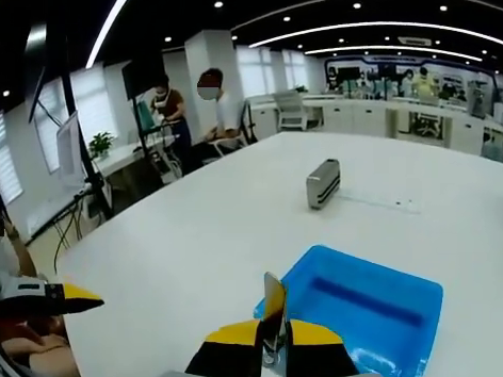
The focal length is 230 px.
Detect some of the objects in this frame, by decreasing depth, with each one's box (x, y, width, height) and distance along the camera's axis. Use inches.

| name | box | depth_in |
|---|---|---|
| black monitor | [337, 67, 23, 15] | 150.7 |
| black monitor | [378, 64, 18, 15] | 136.8 |
| white cabinet | [251, 109, 26, 31] | 113.5 |
| office chair | [273, 91, 35, 40] | 100.4 |
| white cabinet | [323, 101, 31, 32] | 89.9 |
| green potted plant | [88, 132, 26, 28] | 82.8 |
| white cabinet | [353, 101, 34, 36] | 82.4 |
| black monitor | [123, 51, 42, 48] | 52.9 |
| gray metal box | [306, 159, 34, 51] | 16.4 |

